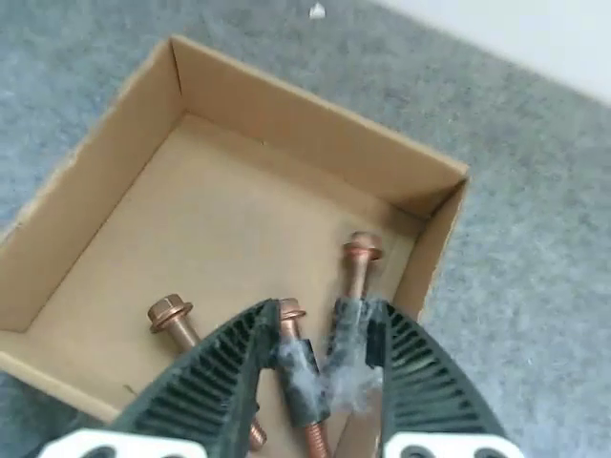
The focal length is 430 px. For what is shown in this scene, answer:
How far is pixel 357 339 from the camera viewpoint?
196 millimetres

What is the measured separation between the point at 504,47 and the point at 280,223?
198 mm

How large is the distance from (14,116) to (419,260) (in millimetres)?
229

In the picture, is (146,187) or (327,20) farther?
(327,20)

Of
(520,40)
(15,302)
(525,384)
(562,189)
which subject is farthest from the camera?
(520,40)

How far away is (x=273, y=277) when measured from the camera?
216 mm

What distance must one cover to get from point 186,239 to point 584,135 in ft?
0.831

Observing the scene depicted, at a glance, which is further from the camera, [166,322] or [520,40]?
[520,40]

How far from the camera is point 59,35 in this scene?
0.259 metres

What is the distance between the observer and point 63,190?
0.578ft

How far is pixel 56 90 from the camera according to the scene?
0.245 metres

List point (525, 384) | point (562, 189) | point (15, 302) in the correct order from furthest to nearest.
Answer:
point (562, 189) > point (525, 384) > point (15, 302)

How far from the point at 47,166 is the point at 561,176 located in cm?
29.2

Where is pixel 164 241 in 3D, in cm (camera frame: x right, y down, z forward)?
(-7.6, 0.6, 21.6)

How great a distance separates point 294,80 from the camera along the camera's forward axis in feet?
0.876

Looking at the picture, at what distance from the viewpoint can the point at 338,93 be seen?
10.52 inches

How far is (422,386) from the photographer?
9.0cm

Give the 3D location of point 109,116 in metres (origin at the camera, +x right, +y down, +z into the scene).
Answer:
(-0.089, -0.048, 0.185)

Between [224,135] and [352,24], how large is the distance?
12.4 cm

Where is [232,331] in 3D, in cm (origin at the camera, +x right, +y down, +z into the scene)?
(-2.1, 2.6, 10.8)

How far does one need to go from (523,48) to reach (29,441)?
34.7 centimetres

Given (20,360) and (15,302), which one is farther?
(15,302)

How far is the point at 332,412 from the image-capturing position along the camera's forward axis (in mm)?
192
